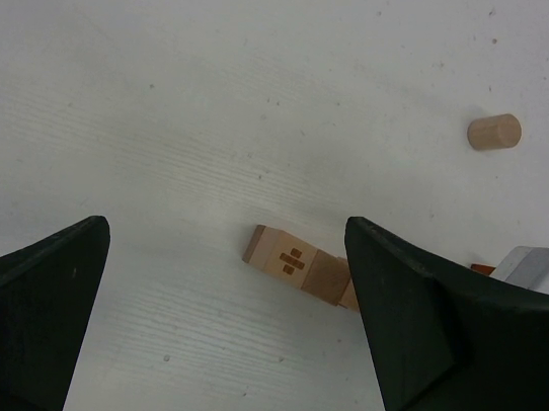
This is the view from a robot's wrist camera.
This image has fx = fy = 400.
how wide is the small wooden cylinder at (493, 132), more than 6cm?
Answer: no
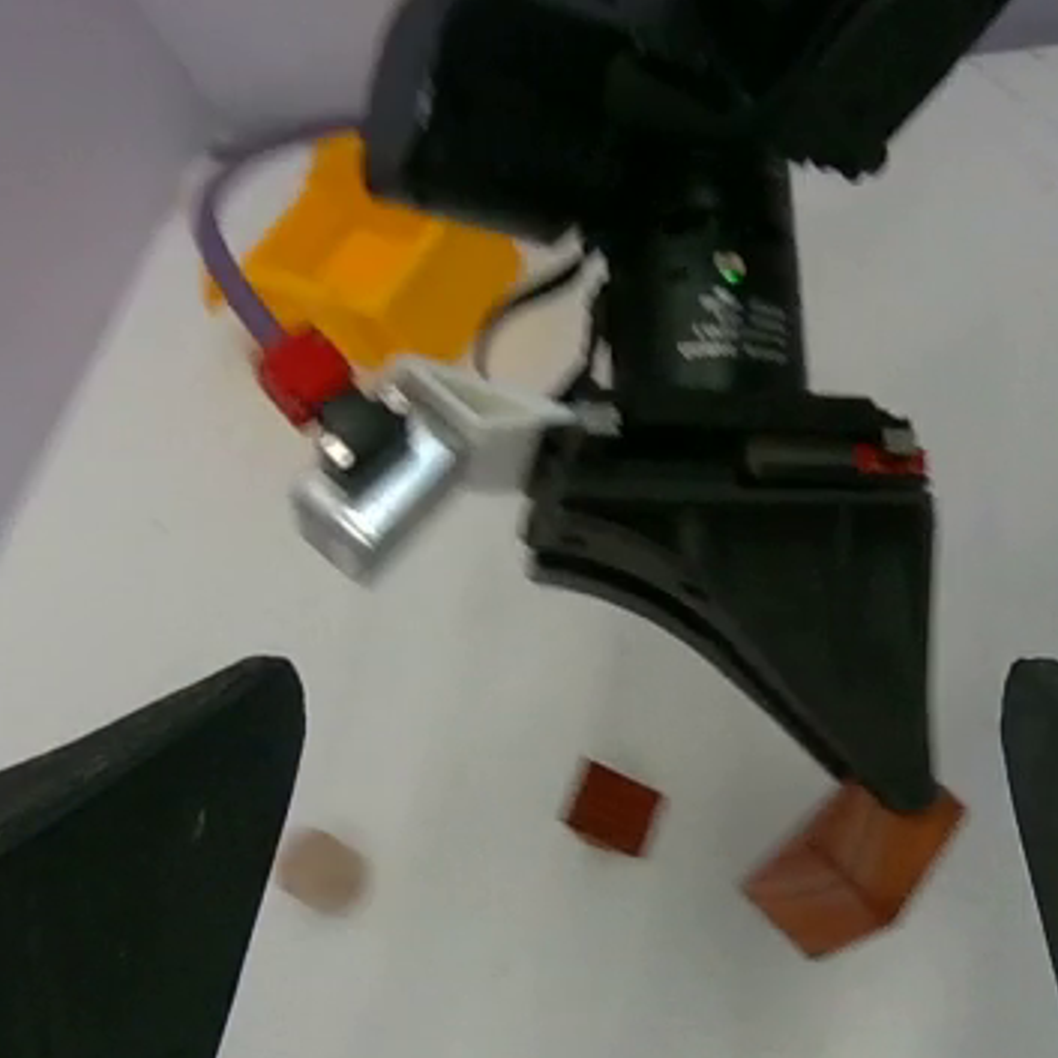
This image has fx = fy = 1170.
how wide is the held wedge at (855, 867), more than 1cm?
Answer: yes
